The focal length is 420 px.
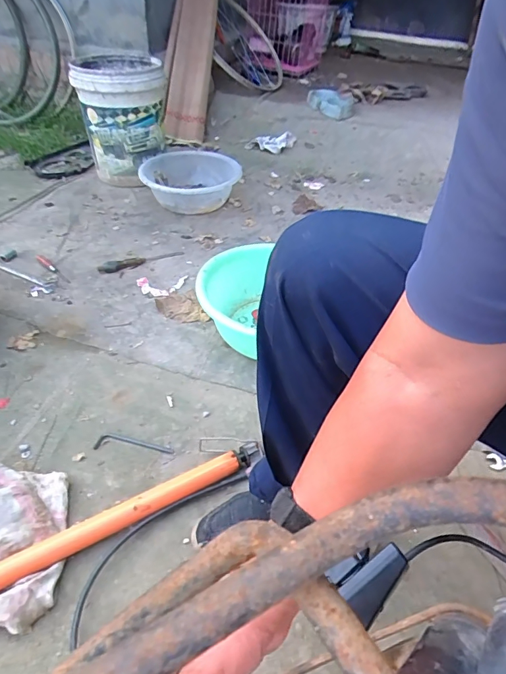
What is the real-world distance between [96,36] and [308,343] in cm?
201.6

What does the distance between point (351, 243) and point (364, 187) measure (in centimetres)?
139.4

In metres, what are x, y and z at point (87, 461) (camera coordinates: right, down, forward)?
(-0.280, 0.212, 0.709)

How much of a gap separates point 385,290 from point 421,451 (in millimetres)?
124

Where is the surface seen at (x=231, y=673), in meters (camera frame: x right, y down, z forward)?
(-0.015, 0.241, 0.300)

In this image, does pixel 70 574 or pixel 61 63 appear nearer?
pixel 70 574

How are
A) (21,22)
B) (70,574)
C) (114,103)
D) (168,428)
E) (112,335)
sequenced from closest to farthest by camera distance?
(70,574) → (168,428) → (112,335) → (114,103) → (21,22)

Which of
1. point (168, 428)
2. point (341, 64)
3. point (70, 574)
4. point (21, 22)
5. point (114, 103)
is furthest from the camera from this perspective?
point (341, 64)

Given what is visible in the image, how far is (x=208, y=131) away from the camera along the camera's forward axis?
1866 mm

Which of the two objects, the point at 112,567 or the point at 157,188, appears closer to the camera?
the point at 112,567

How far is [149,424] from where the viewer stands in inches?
30.47

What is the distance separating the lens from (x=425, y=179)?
1.640 meters

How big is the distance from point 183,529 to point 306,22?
2.366m

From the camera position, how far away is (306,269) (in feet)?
1.127

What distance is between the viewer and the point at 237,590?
0.075 metres

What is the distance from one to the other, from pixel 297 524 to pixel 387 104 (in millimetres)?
2035

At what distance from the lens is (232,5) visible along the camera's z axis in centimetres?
174.0

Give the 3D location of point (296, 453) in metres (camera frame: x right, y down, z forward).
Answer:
(0.048, 0.126, 0.454)

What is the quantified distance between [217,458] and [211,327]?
0.378m

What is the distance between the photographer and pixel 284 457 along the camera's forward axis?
470 millimetres

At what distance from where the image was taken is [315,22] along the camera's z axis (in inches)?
87.30

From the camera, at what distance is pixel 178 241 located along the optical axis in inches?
50.38

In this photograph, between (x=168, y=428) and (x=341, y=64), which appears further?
(x=341, y=64)
